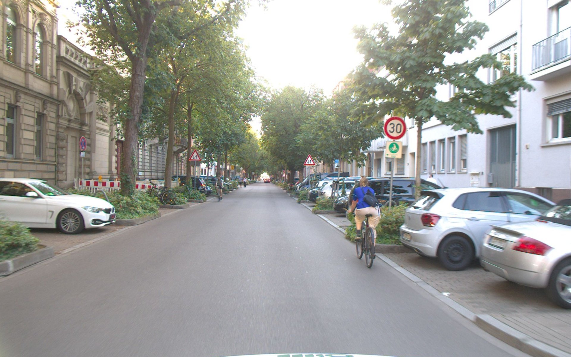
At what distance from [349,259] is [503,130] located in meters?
12.8

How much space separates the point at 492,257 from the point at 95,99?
87.7 feet

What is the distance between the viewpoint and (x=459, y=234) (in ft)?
29.1

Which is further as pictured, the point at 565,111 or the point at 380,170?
the point at 380,170

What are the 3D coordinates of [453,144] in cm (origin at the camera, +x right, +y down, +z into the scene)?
(837, -151, 2455)

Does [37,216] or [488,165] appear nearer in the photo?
[37,216]

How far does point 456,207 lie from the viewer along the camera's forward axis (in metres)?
8.76

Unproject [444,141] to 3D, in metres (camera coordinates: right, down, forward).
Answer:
(8.15, -1.73, 25.44)

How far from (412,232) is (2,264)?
7027 millimetres

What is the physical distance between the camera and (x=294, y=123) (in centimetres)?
4573

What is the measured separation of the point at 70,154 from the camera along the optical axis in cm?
2651

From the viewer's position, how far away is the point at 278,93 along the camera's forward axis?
4330 centimetres

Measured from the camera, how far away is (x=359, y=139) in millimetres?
24826

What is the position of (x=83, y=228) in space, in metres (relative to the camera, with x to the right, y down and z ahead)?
(-5.46, 1.33, 12.70)

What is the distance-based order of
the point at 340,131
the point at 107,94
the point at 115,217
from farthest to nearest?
the point at 107,94
the point at 340,131
the point at 115,217

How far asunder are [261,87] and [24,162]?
26705mm

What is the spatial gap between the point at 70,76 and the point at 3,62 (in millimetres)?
6070

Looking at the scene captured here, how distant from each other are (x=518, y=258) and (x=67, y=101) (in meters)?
23.9

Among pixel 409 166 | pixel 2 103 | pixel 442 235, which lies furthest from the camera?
pixel 409 166

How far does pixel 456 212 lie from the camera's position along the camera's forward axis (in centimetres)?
868

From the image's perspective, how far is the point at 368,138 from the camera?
23.8 m

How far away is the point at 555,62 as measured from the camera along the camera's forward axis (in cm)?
1556

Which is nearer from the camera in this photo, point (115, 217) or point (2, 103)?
point (115, 217)
